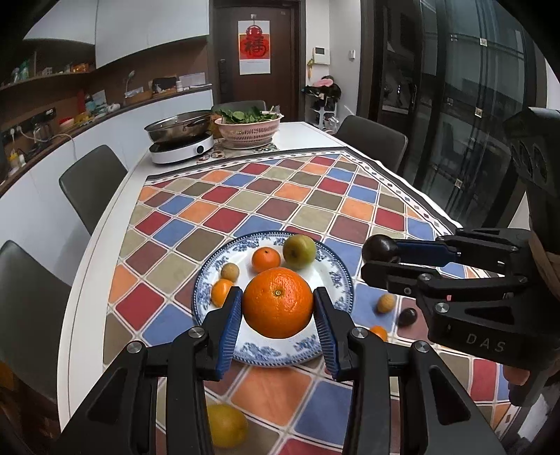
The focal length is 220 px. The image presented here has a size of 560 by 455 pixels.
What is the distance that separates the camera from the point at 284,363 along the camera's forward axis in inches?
8.02

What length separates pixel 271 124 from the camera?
0.654m

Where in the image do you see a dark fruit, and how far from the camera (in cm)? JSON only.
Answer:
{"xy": [408, 317], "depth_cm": 22.8}

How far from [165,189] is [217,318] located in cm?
54.2

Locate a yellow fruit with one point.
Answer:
(226,425)

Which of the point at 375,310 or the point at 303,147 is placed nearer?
the point at 375,310

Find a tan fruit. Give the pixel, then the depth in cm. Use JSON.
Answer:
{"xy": [386, 303], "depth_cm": 24.6}

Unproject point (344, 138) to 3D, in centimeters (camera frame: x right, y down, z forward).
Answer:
(29.1, -42.9, 83.0)

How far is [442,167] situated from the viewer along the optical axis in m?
1.079

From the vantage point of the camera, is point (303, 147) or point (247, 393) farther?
point (303, 147)

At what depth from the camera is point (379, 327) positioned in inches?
8.56

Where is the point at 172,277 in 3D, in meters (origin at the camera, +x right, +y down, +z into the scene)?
(-0.165, 0.062, 0.306)

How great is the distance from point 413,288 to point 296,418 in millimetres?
181

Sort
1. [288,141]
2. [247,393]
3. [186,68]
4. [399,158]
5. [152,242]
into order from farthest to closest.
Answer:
[186,68] > [288,141] > [399,158] > [152,242] > [247,393]

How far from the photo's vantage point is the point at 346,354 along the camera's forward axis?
7.0 centimetres

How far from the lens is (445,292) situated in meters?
0.078

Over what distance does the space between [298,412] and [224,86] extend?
7.965 ft

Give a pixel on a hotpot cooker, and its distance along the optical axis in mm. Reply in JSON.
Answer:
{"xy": [182, 142], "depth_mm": 632}

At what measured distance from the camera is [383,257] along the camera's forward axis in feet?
0.435

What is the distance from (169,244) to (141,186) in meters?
0.335

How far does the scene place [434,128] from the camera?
101.8 centimetres

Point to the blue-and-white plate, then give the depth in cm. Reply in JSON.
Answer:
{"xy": [333, 270], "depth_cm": 30.3}

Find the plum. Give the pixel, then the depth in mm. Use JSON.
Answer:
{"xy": [380, 247], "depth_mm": 134}
